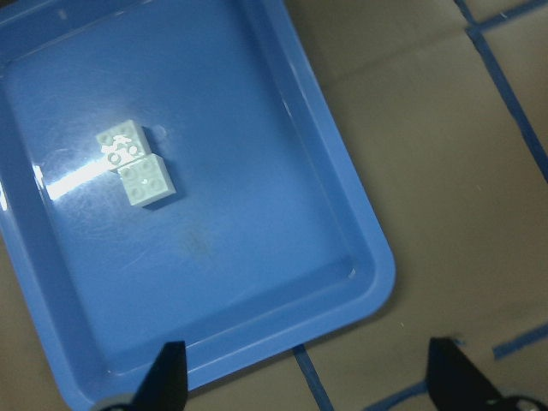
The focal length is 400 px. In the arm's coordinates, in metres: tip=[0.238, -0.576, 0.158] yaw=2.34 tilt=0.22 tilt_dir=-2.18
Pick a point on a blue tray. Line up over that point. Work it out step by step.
Blue tray: at (265, 256)
Going straight down, the gripper lands at: (301, 303)
Gap right in the picture ~ -0.027 m
Gap up in the picture ~ 0.036 m
Picture right, in the arm's axes = (cos(yaw), sin(yaw)) = (cos(2.34), sin(2.34)) = (-0.696, 0.718)
Picture up, in the arm's axes = (-sin(yaw), cos(yaw)) = (-0.718, -0.696)
Move = gap right * picture right + gap up * picture up = -0.027 * (-0.696, 0.718) + 0.036 * (-0.718, -0.696) = (-0.007, -0.044) m
Goal = tip + move = (0.238, -0.576) + (-0.007, -0.044) = (0.231, -0.620) m
Distance to move = sqrt((-0.007)**2 + (-0.044)**2) = 0.045 m
Lined up before the move (within 0.02 m)? 0.045 >= 0.02, so no
